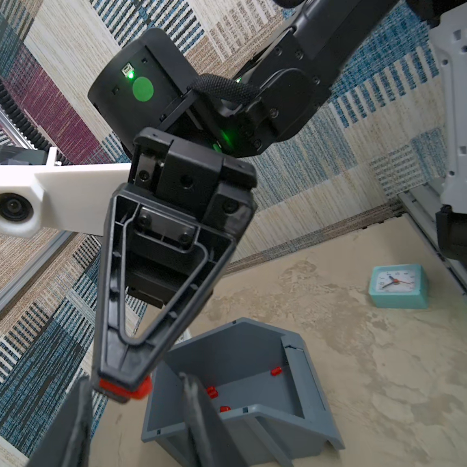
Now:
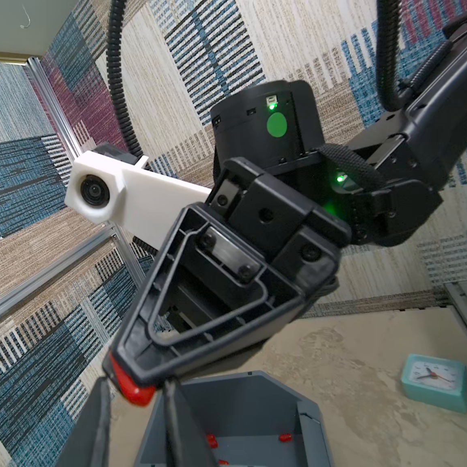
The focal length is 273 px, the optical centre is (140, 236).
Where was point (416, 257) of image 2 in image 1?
[370, 175]
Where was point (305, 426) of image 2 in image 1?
[291, 357]
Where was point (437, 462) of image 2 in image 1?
[406, 357]
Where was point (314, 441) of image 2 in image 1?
[300, 368]
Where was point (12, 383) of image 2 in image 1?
[13, 390]
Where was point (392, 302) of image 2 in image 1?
[355, 223]
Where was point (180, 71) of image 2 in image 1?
[114, 35]
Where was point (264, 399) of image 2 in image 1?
[252, 342]
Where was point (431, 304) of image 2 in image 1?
[389, 216]
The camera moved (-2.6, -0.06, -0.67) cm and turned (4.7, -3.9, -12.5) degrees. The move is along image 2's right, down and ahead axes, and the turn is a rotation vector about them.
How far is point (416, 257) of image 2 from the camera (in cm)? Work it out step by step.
Match in image 1: (370, 175)
Lens distortion: small
Corrected for the turn = (370, 175) rotated by (-4.7, 3.9, 12.5) degrees = (408, 251)
Parallax in x = 408 − 416 = -8 px, too small to triangulate
Depth by eye ≈ 55.6 cm
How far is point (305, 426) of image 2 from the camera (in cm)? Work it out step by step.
Match in image 1: (291, 357)
Lens distortion: small, but non-square pixels can throw off triangulation
Depth by eye ≈ 38.7 cm
